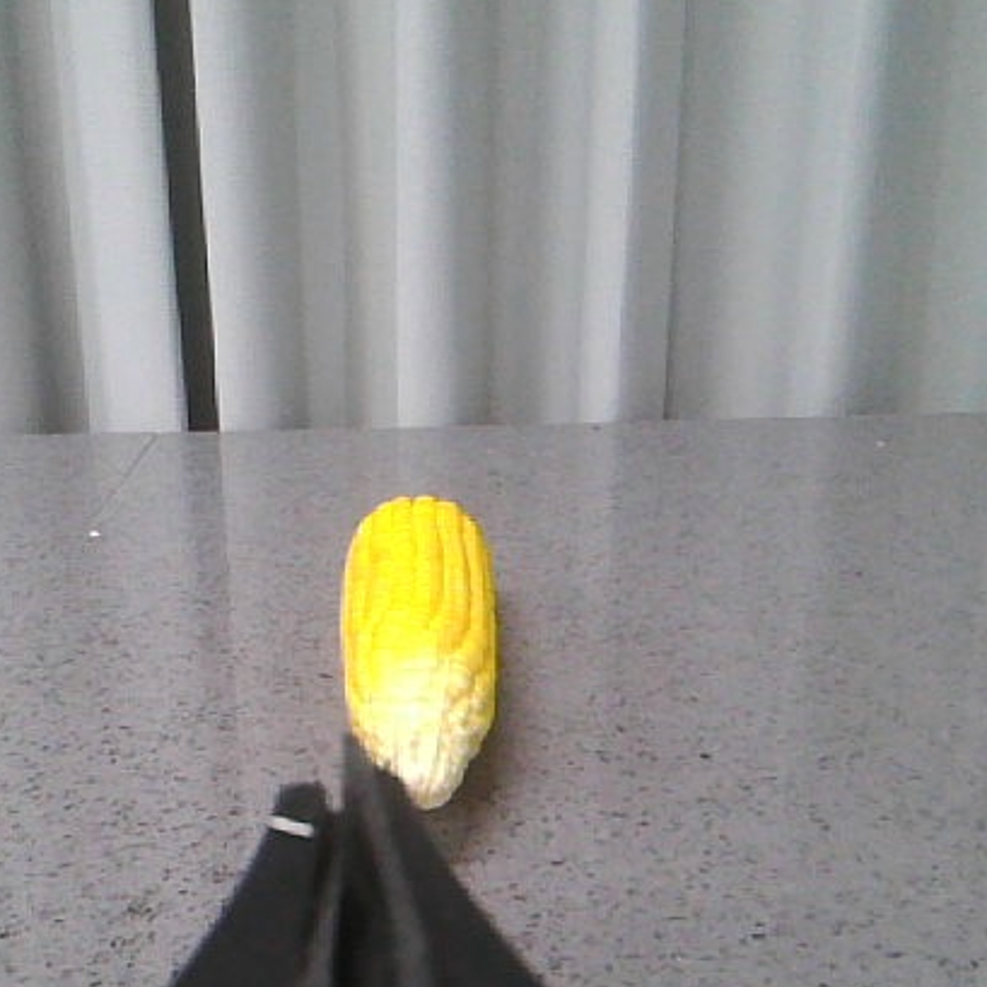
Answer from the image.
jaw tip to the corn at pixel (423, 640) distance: 0.214 metres.
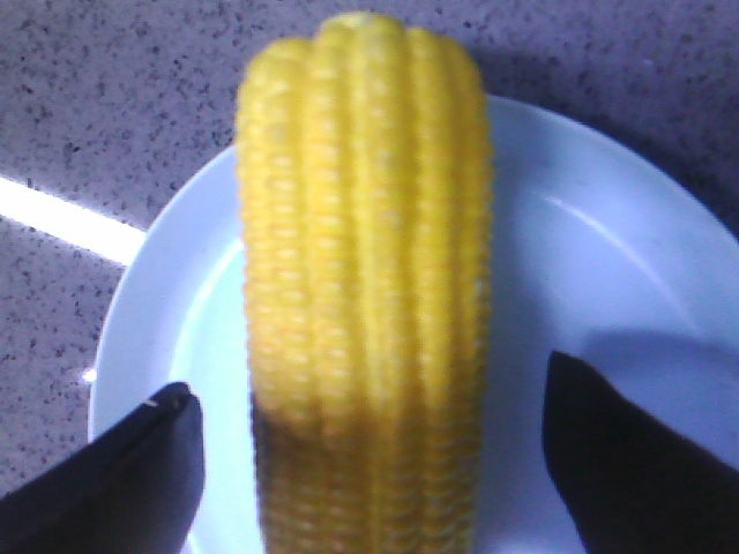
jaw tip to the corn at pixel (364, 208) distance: 0.046 metres.
